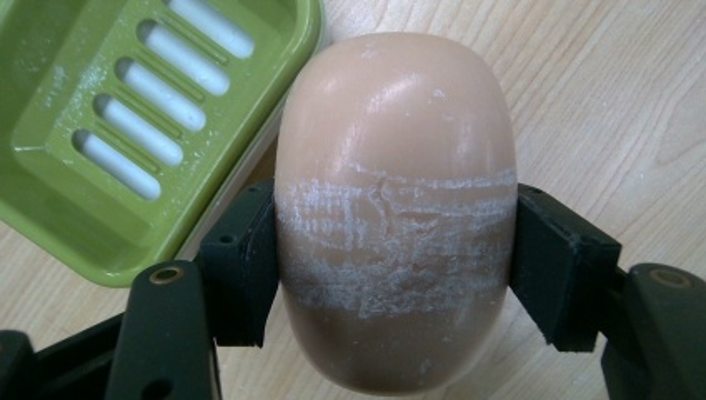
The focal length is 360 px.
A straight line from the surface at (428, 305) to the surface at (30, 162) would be 15.9 cm long.
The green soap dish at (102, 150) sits 14.4 cm from the camera.
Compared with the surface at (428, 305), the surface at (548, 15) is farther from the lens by 7.0 cm.
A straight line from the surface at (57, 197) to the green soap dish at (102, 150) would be 2.4 cm long.
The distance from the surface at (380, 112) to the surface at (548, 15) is 12.2 cm.
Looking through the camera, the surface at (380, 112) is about 6.1 cm away.
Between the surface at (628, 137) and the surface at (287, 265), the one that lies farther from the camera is the surface at (628, 137).
